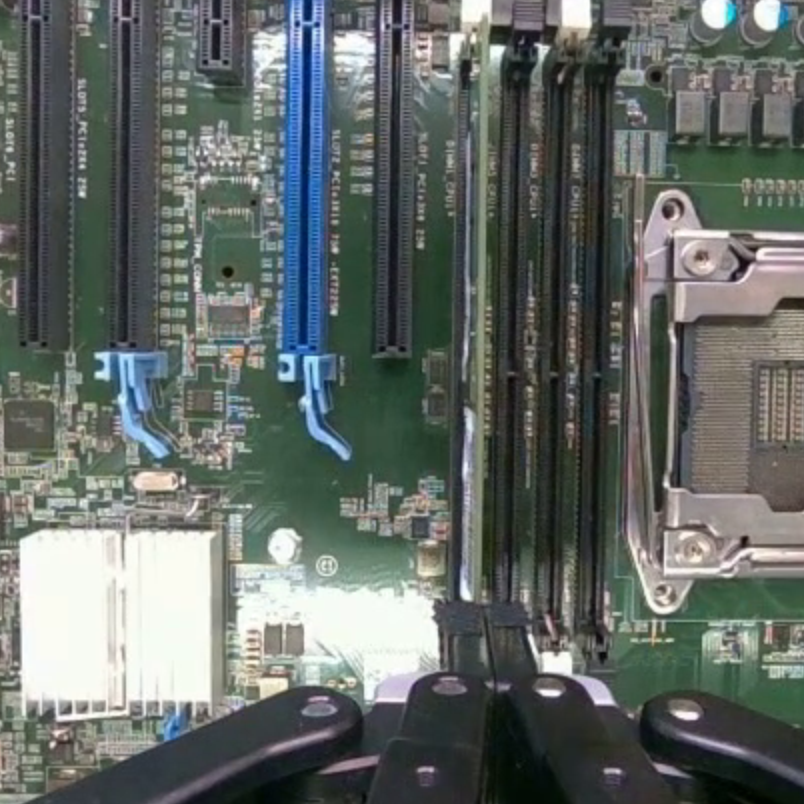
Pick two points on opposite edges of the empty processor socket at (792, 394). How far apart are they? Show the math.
Actual size ≈ 8.3 cm
Edge pixels: (792, 235), (792, 577)
Apparent size = 577 - 235 = 342 px
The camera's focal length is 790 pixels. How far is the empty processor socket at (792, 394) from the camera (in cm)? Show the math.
Depth = focal length * actual size / apparent size = 790 * 8.3 / 342 = 19.2 cm
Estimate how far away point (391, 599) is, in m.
0.193
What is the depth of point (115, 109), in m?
0.182
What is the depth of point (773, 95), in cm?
18.7
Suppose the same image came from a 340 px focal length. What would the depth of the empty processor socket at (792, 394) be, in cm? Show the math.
Depth = focal length * actual size / apparent size = 340 * 8.3 / 342 = 8.3 cm
